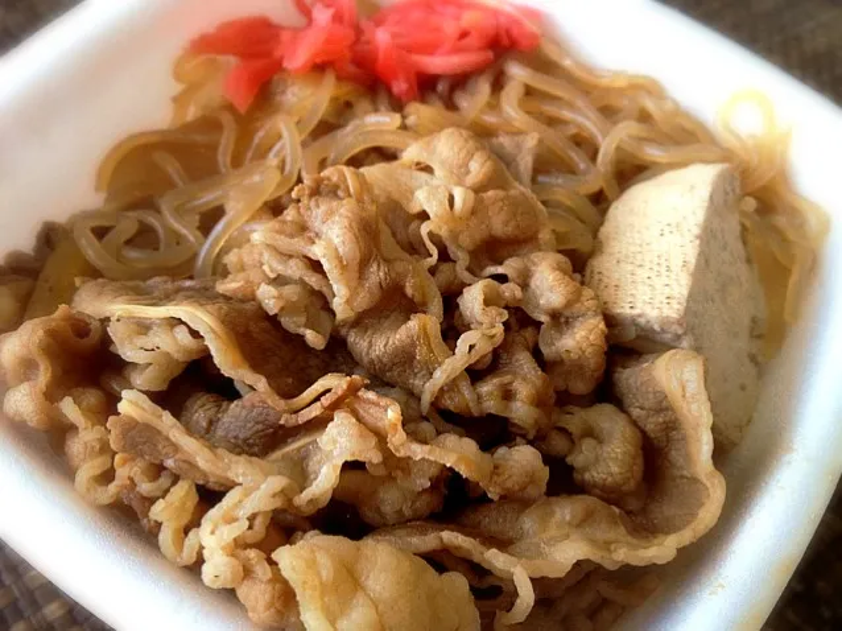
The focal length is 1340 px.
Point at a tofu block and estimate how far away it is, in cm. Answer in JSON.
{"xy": [685, 283], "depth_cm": 20.2}
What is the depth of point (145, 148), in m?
0.23
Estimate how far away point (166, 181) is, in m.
0.23
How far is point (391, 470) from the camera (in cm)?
18.0
